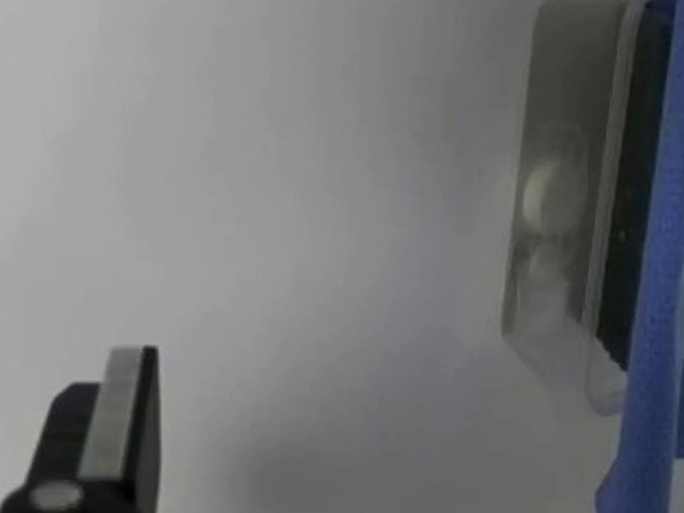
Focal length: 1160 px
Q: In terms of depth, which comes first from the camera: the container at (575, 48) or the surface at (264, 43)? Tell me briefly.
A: That would be the surface at (264, 43).
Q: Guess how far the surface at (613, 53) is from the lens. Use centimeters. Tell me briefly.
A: 47.9 cm, roughly.
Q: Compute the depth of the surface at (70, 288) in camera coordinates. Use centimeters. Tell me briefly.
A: I'd say 32.6 cm.
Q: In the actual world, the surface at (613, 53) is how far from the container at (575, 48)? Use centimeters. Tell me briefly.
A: About 2.5 cm apart.
